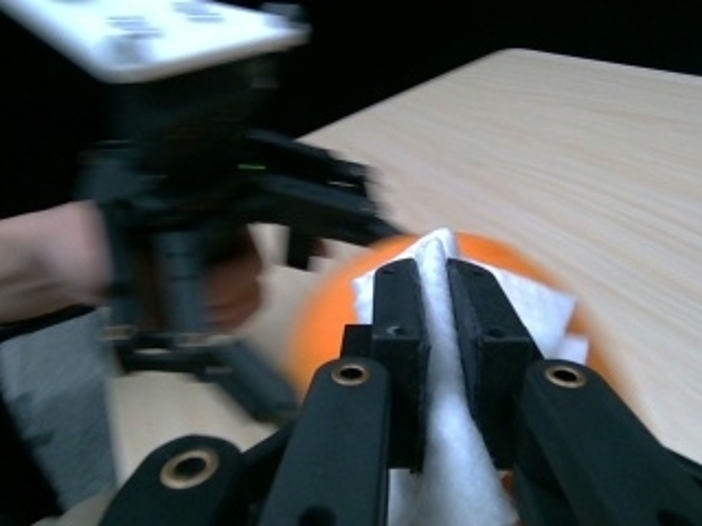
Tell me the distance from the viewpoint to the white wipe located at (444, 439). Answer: approximately 0.075 meters
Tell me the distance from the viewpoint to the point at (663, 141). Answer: approximately 0.385 meters
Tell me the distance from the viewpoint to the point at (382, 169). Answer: approximately 0.468 meters
